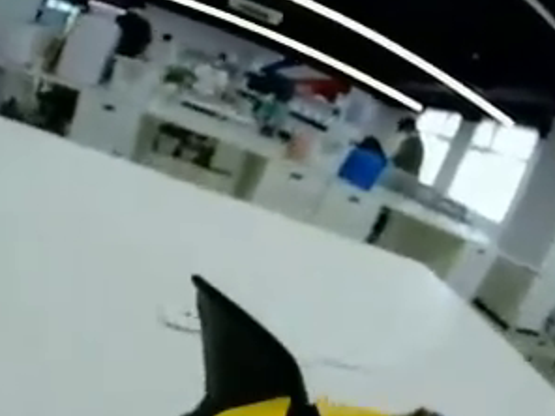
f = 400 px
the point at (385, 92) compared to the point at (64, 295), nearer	The point at (64, 295).
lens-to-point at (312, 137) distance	2.45 m.
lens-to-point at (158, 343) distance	0.36 m.
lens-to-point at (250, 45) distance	6.01 m.
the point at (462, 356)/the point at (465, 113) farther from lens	The point at (465, 113).
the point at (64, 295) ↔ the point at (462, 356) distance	0.61 m.
